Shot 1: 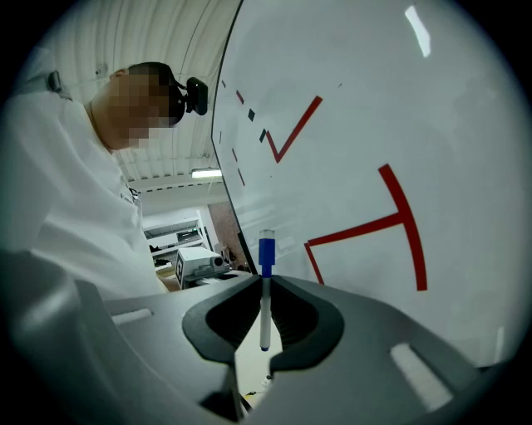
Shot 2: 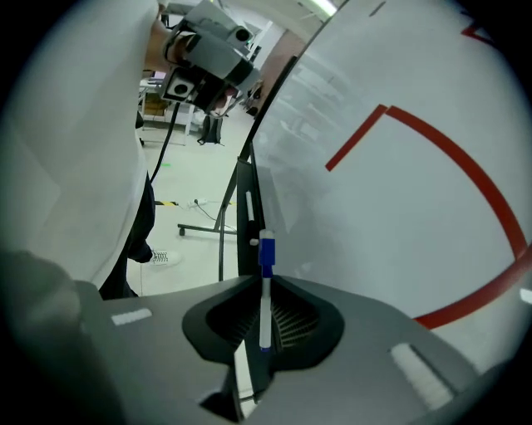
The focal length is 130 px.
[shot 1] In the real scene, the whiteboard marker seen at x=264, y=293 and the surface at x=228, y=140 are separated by 0.454 m, point to point.
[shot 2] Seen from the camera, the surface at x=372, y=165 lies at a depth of 0.075 m.
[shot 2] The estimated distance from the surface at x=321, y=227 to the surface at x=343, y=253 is 0.032 m.
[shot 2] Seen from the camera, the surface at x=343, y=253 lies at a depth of 0.087 m.
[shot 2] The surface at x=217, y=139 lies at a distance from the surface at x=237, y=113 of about 2.160 m.
